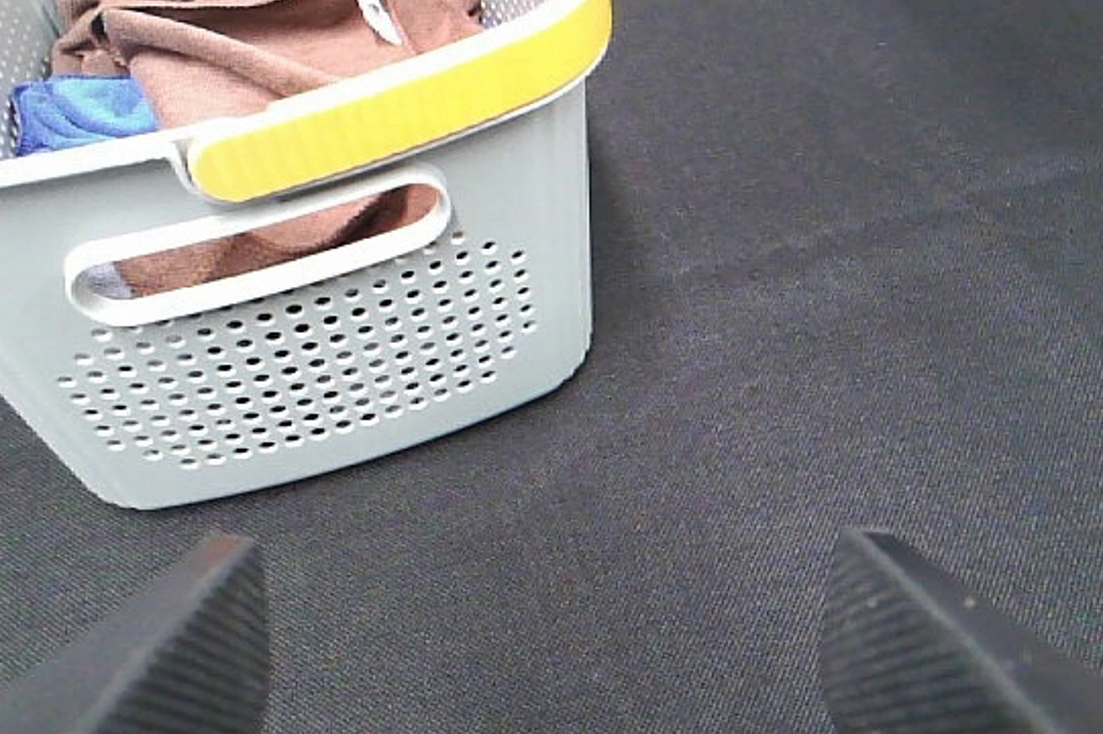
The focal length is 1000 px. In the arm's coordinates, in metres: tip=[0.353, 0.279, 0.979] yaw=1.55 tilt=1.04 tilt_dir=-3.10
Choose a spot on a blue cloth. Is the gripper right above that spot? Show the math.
Blue cloth: pixel (74, 113)
Spot straight below the gripper: below the image
Offset right in the image ≈ -0.235 m
Offset up in the image ≈ 0.335 m
Image right, in the arm's axes = (cos(yaw), sin(yaw)) = (cos(1.55), sin(1.55)) = (0.021, 1.000)
Image up, in the arm's axes = (-sin(yaw), cos(yaw)) = (-1.000, 0.021)
Move = offset right × image right + offset up × image up = -0.235 × (0.021, 1.000) + 0.335 × (-1.000, 0.021) = (-0.340, -0.228) m
Target = tip + move = (0.353, 0.279) + (-0.340, -0.228) = (0.013, 0.051) m
Distance to move = √((-0.340)² + (-0.228)²) = 0.409 m
Lined up (within 0.02 m)? 0.409 ≥ 0.02, so no
